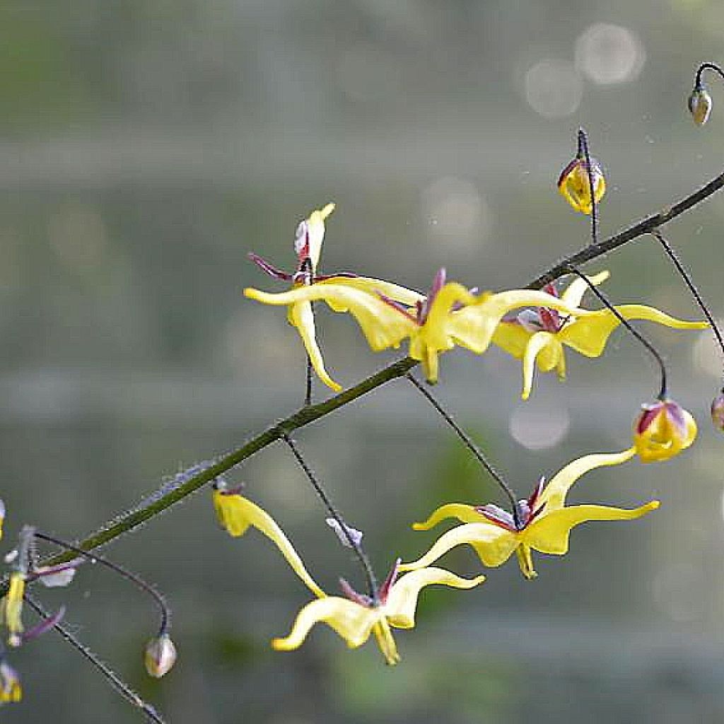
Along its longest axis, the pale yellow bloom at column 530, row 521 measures 1.1 inches.
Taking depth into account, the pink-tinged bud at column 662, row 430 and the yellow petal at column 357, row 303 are 1.2 inches apart.
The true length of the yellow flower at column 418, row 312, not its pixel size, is 1.3 inches.
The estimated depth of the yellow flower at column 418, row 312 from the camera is 7.3 inches.
